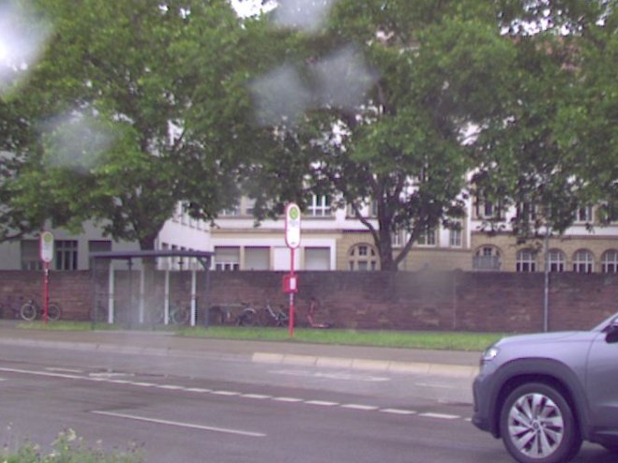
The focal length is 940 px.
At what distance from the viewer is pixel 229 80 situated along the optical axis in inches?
1449

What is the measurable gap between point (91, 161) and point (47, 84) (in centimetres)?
372

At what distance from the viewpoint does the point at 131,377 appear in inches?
737

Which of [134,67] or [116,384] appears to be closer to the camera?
[116,384]

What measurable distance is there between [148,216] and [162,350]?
44.3ft

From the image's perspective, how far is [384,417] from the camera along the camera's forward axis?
11892mm

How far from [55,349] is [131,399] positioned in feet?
44.7

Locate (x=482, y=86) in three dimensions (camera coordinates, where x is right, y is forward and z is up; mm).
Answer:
(5553, 29563, 4473)

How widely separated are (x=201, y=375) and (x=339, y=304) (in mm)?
18728

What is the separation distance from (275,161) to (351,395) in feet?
74.0

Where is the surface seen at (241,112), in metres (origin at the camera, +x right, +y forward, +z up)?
(-2.54, 36.72, 4.49)

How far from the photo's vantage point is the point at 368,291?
3681cm

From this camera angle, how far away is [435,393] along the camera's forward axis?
590 inches

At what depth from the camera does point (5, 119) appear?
3896 centimetres

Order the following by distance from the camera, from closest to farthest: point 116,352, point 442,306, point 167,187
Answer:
1. point 116,352
2. point 442,306
3. point 167,187

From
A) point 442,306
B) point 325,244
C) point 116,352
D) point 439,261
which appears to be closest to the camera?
point 116,352

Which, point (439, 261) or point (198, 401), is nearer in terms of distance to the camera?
point (198, 401)

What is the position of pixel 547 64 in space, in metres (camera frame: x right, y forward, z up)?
(8.20, 31.74, 5.57)

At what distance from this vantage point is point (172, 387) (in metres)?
15.8

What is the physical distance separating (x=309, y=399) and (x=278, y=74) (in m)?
19.5

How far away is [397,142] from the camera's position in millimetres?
30192

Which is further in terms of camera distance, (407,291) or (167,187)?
(167,187)

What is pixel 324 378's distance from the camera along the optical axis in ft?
57.3
